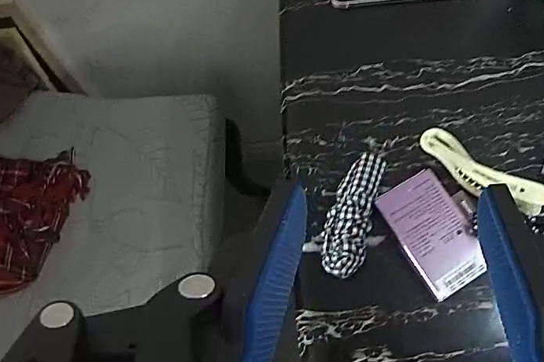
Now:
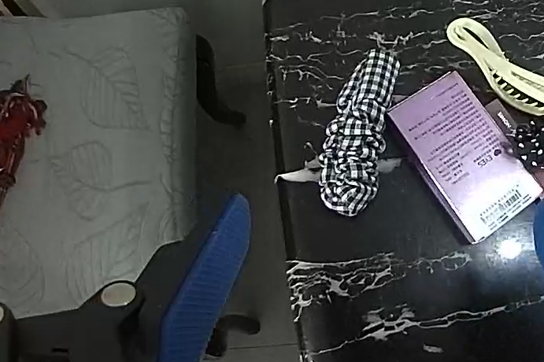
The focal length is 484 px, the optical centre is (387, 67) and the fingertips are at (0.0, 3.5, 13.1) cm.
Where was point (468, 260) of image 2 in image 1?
[435, 314]
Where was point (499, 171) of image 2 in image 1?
[460, 247]
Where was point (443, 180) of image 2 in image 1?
[415, 253]
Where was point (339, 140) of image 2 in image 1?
[336, 222]
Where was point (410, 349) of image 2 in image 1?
out of view
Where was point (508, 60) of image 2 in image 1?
[473, 160]
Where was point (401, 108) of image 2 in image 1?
[385, 197]
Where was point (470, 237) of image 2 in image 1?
[436, 296]
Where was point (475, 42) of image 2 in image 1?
[444, 147]
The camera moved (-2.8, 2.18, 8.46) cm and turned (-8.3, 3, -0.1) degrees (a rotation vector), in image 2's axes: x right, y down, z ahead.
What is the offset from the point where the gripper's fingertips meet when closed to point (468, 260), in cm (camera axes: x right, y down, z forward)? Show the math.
Same point in image 1: (435, 314)
Lens distortion: significant, but it mostly cancels in the depth
Corrected for the turn = (435, 314) rotated by (8.3, -3, 0.1) degrees = (407, 231)
Shift in x = 407 - 468 = -61 px
Pixels from centre = 407 - 387 = 20 px
Depth = (focal length * move right - pixels from centre * move ahead) / shift = (484 * (-2.8) - 20 * 8.46) / (-61) = (-1355.2 - 169.2) / (-61) = -1524.4 / (-61) = 25.0 cm
Right of the camera ≈ 4.5 cm
Down from the camera ≈ 10.7 cm
Offset = (right, down, depth) - fingertips = (4.5, 10.7, 25.0) - (0.0, 3.5, 13.1) = (4.5, 7.2, 11.9) cm
Between the fingers? no
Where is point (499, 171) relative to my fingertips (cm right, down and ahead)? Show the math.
Same point in image 1: (460, 247)
Lens distortion: significant, but it mostly cancels in the depth
Corrected for the turn = (460, 247) rotated by (8.3, -3, 0.1) degrees = (432, 170)
Shift in x = 432 - 499 = -67 px
Pixels from centre = 432 - 387 = 45 px
Depth = (focal length * move right - pixels from centre * move ahead) / shift = (484 * (-2.8) - 45 * 8.46) / (-67) = (-1355.2 - 380.7) / (-67) = -1735.9 / (-67) = 25.9 cm
Right of the camera ≈ 6.3 cm
Down from the camera ≈ 5.8 cm
Offset = (right, down, depth) - fingertips = (6.3, 5.8, 25.9) - (0.0, 3.5, 13.1) = (6.3, 2.3, 12.8) cm
Between the fingers? no
